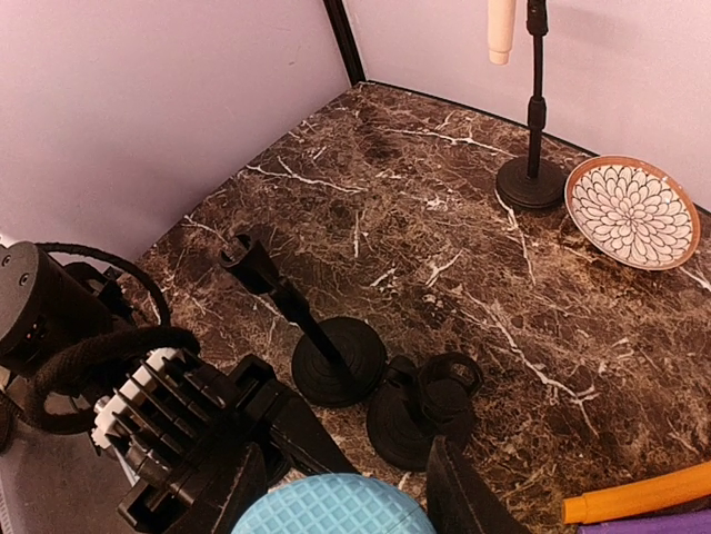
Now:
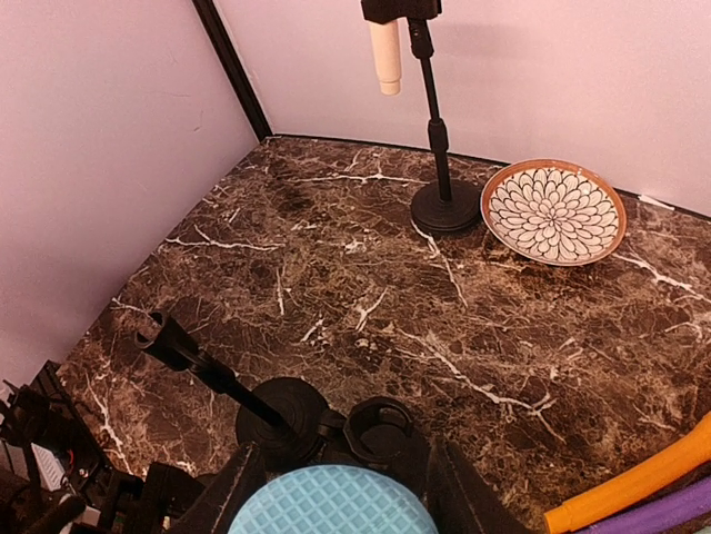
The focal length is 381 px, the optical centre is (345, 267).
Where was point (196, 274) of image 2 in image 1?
[274, 203]
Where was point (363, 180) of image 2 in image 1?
[453, 141]
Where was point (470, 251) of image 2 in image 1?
[547, 232]
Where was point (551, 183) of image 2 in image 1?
[635, 183]
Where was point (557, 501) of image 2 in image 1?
[577, 491]
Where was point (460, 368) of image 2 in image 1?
[517, 342]
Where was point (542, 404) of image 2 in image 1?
[586, 395]
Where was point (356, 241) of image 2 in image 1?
[438, 200]
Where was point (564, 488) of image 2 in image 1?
[587, 481]
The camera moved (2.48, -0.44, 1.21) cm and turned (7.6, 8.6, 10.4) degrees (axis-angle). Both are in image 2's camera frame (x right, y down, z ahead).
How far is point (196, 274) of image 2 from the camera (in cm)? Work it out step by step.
In image 1: (274, 203)
Lens distortion: too large to triangulate
Estimated depth: about 61.2 cm
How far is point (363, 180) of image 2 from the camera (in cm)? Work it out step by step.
In image 1: (453, 141)
Lens distortion: too large to triangulate
Estimated depth: about 64.7 cm
